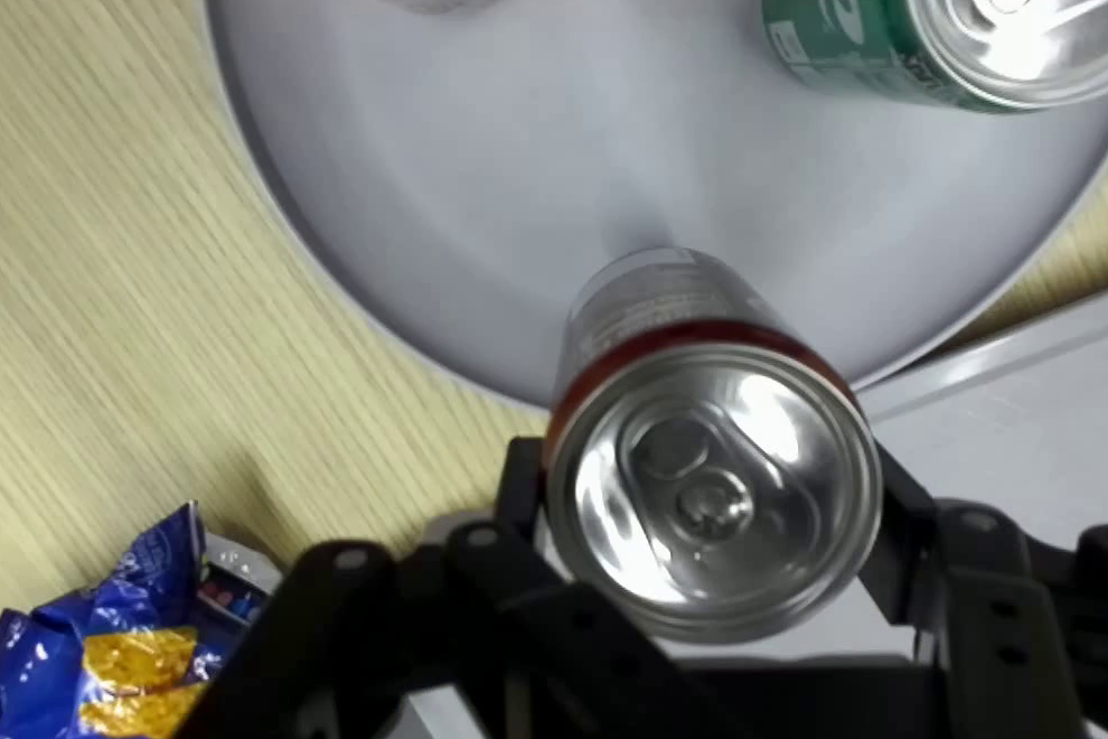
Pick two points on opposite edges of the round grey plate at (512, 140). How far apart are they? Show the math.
Real size ~ 23.5 cm
Edge pixels: (277, 201), (1076, 201)
Apparent size = 1076 - 277 = 799 px
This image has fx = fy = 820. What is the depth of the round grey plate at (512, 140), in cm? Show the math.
Depth = focal length * real size / apparent size = 820 * 23.5 / 799 = 24.1 cm
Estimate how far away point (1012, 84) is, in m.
0.144
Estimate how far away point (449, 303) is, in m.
0.263
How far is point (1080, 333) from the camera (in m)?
0.247
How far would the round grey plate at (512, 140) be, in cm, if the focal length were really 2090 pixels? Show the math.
Depth = focal length * real size / apparent size = 2090 * 23.5 / 799 = 61.5 cm
